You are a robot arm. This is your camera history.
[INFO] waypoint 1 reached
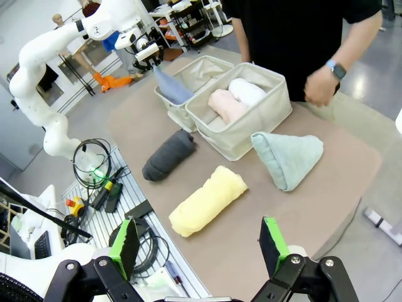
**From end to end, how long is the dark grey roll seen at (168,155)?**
I make the dark grey roll seen at (168,155) about 215 millimetres.

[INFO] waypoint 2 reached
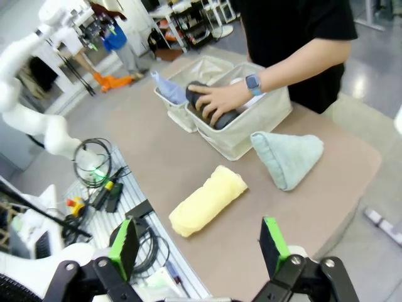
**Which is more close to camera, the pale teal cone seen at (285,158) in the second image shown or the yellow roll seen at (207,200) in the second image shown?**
The pale teal cone is closest.

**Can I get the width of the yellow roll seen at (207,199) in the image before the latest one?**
86 millimetres wide.

